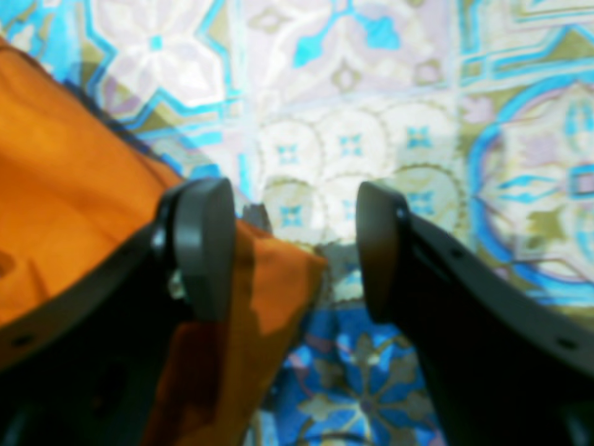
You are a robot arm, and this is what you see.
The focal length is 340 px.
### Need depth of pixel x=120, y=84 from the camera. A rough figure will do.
It's 16 centimetres away.

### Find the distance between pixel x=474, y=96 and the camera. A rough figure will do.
Maybe 14 centimetres.

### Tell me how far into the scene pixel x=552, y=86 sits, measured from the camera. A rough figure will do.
Maybe 14 centimetres.

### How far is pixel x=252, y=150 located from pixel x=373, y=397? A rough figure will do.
Somewhere around 12 centimetres.

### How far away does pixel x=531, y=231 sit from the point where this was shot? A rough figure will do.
14 centimetres or so.

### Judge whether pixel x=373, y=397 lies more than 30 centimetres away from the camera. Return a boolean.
false

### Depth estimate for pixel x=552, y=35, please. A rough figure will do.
Approximately 14 centimetres.

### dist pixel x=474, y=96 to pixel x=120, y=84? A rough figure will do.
I get 16 centimetres.

